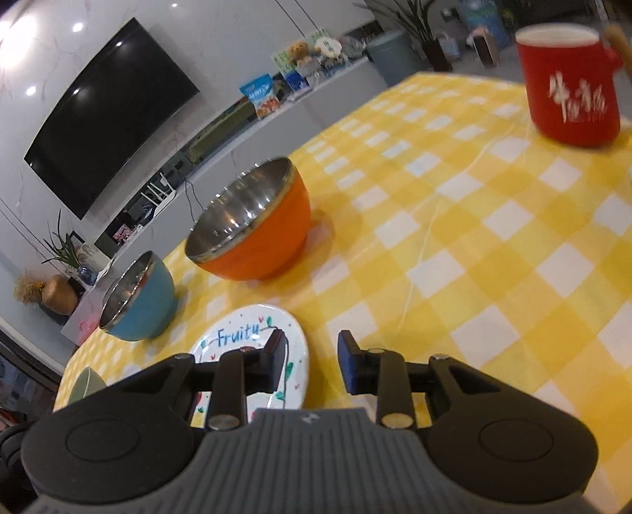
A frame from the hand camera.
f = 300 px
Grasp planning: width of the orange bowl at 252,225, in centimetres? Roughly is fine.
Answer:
~10 centimetres
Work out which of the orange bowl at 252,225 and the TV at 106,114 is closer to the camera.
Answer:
the orange bowl
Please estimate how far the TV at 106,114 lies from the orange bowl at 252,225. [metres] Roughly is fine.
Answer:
~1.74 metres
